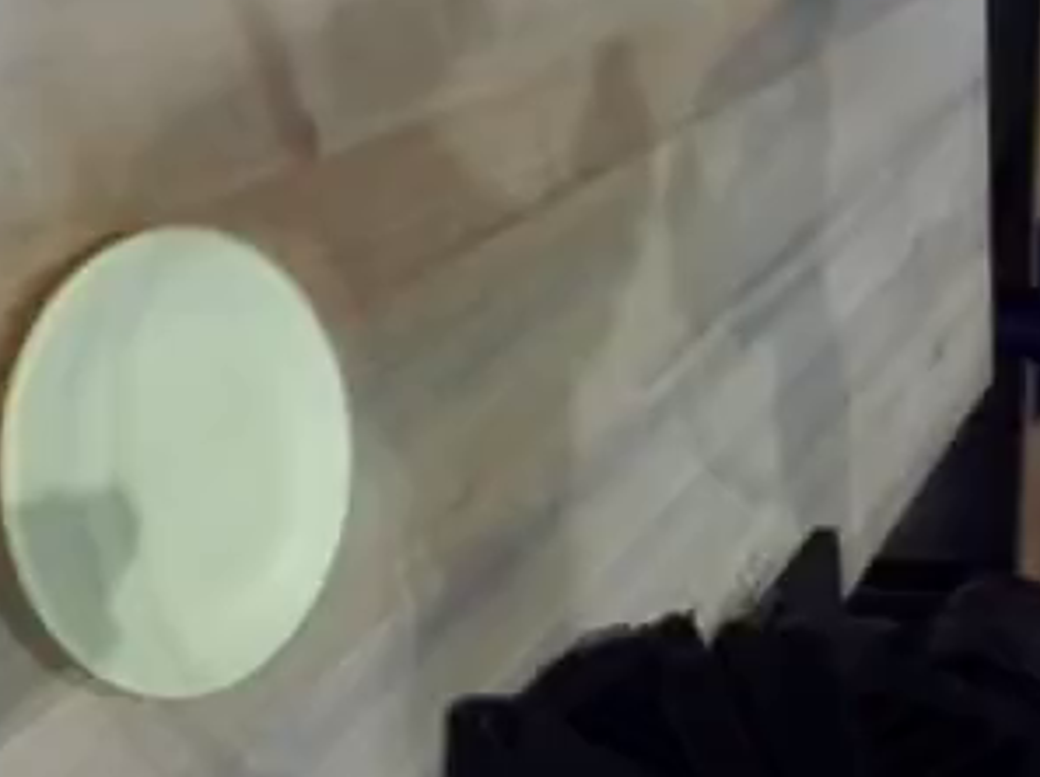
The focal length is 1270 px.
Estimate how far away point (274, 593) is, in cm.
34.6
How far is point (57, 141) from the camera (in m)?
0.284
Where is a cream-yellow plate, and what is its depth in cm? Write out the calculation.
Position in the image: (180, 428)
Edges: (176, 229), (176, 694)
Size in pixels = 694 - 229 = 465 px
Physical size ≈ 11.5 cm
Depth = focal length * physical size / size in pixels = 1270 * 11.5 / 465 = 31.4 cm
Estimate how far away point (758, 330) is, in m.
0.616
